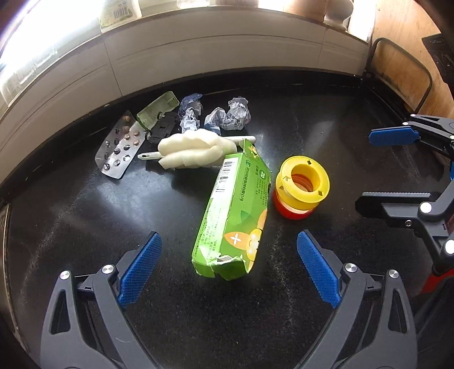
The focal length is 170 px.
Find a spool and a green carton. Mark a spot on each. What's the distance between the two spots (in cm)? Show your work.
Spool: at (301, 180), depth ≈ 18.1 cm
Green carton: at (230, 230), depth ≈ 12.4 cm
Difference in the image plane ≈ 8.8 cm
Depth difference = 18.1 - 12.4 = 5.7 cm
Distance = sqrt(difference in the image plane^2 + depth difference^2) = sqrt(8.8^2 + 5.7^2) = 10.5 cm
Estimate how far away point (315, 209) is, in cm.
18.5
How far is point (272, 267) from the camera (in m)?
0.15
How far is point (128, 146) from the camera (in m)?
0.23
